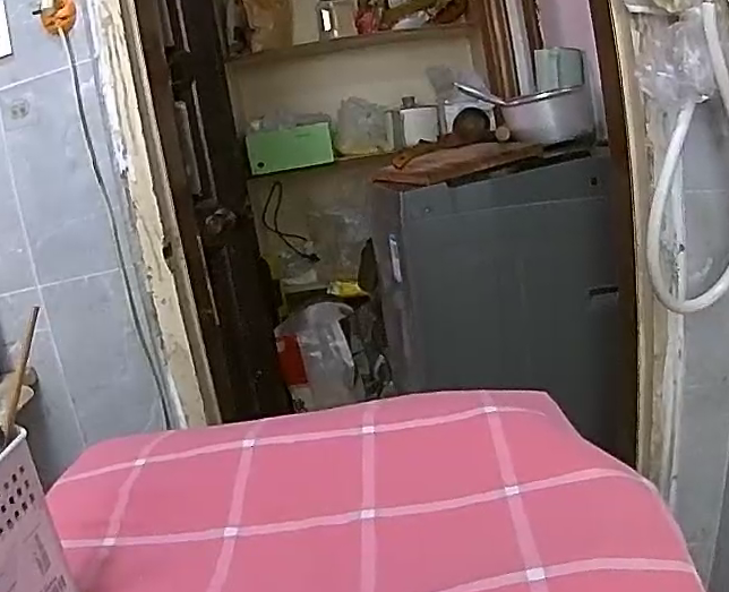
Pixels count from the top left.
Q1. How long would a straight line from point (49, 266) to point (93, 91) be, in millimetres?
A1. 258 millimetres

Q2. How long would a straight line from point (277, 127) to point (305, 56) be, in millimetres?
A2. 316 millimetres

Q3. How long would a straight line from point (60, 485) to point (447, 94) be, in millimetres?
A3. 1801 millimetres

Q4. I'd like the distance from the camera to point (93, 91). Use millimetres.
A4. 874 millimetres

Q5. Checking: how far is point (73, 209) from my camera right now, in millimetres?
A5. 911 millimetres

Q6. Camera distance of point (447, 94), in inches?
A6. 82.8 inches

